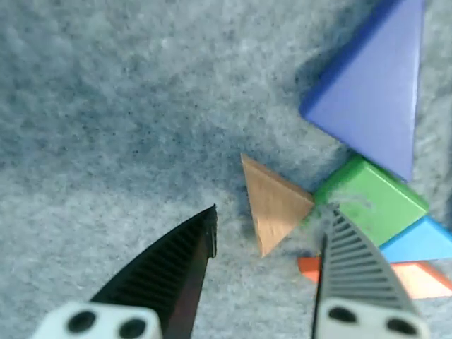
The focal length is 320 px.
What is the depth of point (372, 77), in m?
0.092
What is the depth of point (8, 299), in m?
0.165
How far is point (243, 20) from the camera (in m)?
0.093
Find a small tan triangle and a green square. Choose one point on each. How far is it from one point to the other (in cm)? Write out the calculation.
Small tan triangle: at (275, 205), depth: about 11.8 cm
Green square: at (371, 201), depth: about 11.7 cm
Offset in the image plane: about 3.4 cm
Depth offset = 11.8 - 11.7 = 0.1 cm
Straight-line distance = sqrt(offset in the image plane^2 + depth offset^2) = sqrt(3.4^2 + 0.1^2) = 3.4 cm
